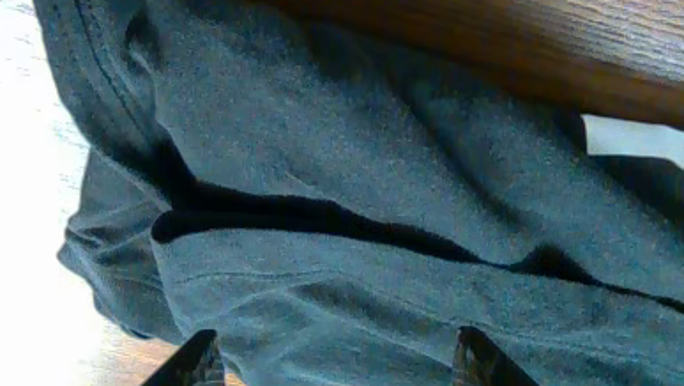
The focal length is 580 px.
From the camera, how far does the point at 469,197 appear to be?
0.509 feet

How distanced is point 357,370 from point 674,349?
11.1 cm

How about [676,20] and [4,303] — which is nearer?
[676,20]

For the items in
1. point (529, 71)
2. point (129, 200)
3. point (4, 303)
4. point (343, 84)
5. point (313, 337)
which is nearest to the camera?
point (343, 84)

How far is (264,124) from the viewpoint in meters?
0.15

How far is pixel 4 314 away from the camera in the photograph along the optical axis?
0.874 feet

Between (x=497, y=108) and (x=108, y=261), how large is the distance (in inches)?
5.65

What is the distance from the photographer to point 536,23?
150 mm

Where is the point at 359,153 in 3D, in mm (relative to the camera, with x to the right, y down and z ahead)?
(5, -10, 149)

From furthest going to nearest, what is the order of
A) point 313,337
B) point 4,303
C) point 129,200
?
point 4,303 > point 313,337 > point 129,200

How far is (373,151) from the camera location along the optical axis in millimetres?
148

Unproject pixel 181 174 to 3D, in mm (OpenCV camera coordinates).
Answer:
(-47, -6, 169)

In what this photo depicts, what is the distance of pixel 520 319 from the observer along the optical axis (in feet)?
0.61

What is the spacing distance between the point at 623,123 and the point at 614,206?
0.088 ft

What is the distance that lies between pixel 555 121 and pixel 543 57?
0.060 feet

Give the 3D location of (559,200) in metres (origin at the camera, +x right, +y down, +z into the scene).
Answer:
(0.059, 0.002, 0.155)

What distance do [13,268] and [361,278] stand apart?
0.512ft

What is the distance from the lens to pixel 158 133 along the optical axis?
6.30 inches

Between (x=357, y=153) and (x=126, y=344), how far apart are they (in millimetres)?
178

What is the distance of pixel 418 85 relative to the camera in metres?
0.14

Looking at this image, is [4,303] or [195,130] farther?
[4,303]

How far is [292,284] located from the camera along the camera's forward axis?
0.621 ft
